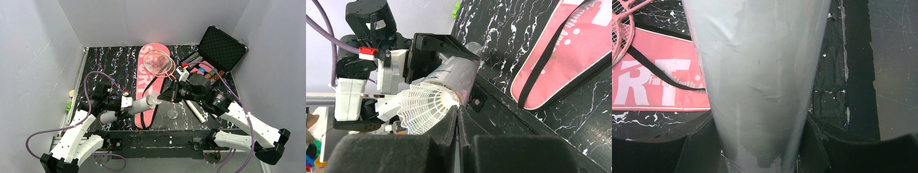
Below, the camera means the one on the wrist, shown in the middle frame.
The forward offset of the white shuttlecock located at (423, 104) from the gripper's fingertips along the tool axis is 21 mm.
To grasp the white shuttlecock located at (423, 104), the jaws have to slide left.
